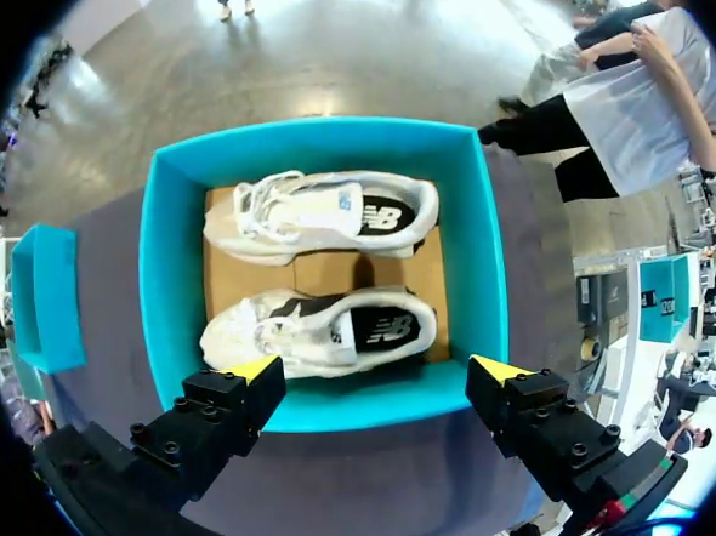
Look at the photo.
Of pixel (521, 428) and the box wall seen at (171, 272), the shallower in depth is pixel (521, 428).
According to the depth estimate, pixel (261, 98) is 46.2 inches from the camera.
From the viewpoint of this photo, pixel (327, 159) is 11.6 inches away.
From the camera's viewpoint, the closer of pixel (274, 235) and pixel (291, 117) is pixel (274, 235).
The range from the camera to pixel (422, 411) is 8.3 inches.
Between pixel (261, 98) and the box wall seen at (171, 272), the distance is 54.8 inches.
